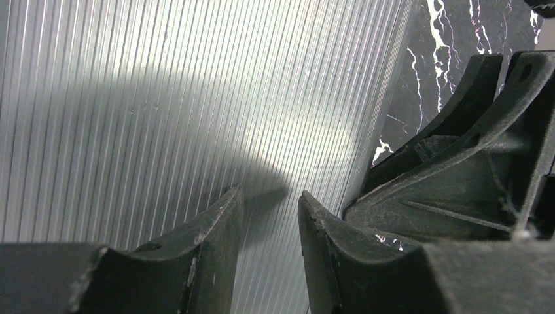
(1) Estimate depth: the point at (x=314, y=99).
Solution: About 5.9 in from the camera.
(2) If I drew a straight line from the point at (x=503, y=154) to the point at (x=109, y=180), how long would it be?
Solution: Roughly 7.1 in in a straight line.
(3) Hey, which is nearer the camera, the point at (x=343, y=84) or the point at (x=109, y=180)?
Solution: The point at (x=109, y=180).
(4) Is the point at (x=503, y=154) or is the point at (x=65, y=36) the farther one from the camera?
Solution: The point at (x=503, y=154), I'd say.
